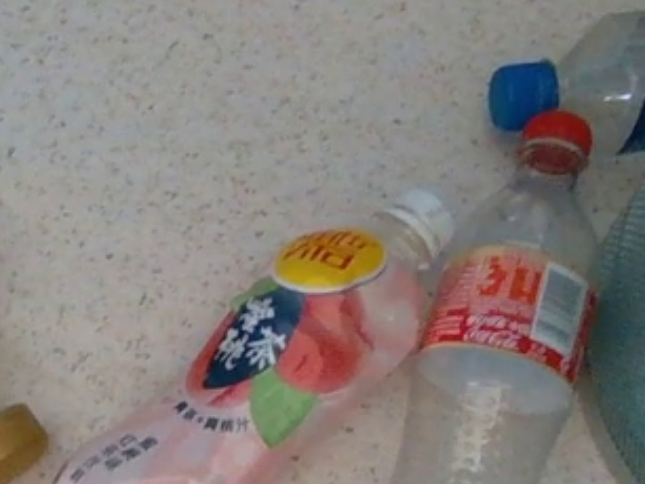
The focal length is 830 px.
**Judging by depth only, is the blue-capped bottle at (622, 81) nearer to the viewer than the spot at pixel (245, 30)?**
Yes

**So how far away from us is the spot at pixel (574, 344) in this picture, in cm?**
32.5

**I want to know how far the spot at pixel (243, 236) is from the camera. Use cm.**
39.5

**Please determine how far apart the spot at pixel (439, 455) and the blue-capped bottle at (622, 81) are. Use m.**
0.189

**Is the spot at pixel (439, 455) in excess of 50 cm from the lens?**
No

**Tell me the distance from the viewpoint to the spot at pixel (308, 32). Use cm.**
45.3

